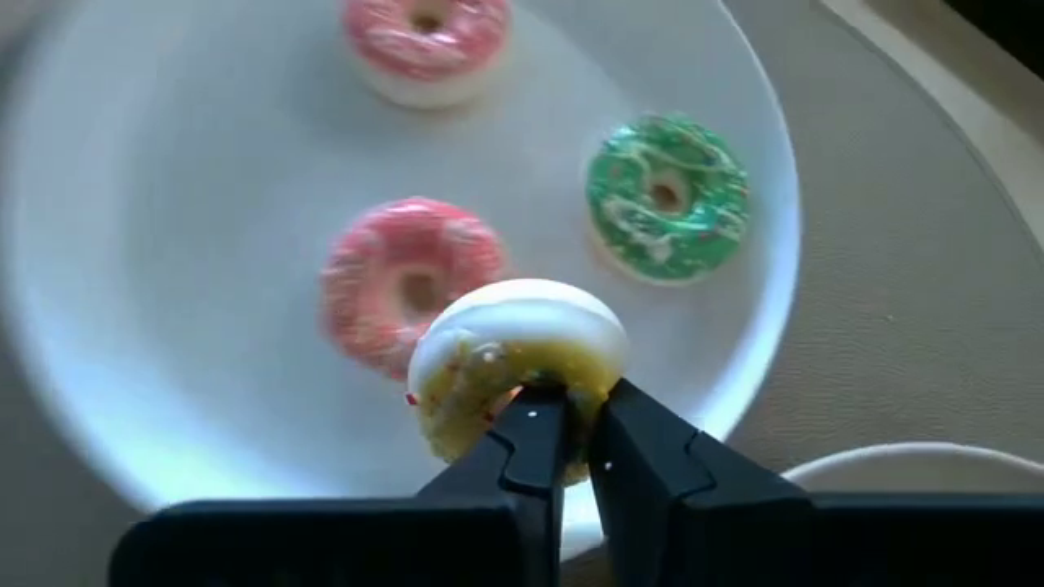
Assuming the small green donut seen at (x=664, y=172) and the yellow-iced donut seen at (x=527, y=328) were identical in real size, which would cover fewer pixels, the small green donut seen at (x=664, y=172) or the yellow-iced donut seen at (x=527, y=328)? the small green donut
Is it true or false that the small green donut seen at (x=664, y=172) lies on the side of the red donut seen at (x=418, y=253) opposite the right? false
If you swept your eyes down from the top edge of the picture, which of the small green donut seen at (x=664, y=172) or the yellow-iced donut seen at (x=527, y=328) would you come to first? the small green donut
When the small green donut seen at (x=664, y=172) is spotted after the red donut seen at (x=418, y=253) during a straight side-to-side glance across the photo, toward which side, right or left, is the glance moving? right
